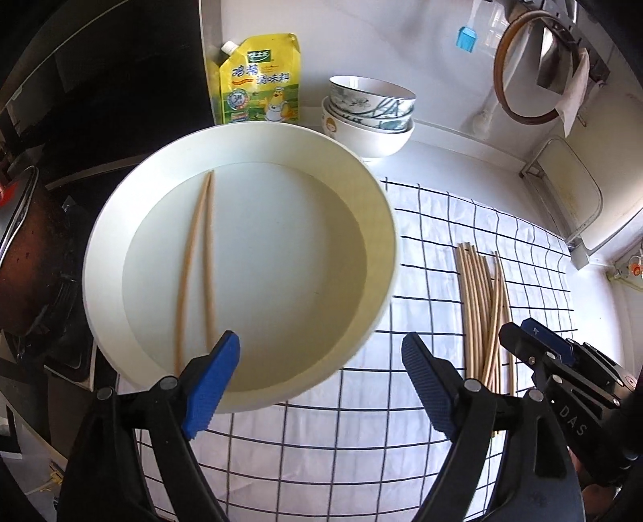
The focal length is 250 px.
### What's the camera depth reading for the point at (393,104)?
0.233 metres.

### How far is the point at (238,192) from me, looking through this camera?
0.263 metres.

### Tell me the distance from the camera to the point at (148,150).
0.306 metres.

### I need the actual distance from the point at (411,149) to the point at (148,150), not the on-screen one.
0.465 metres.

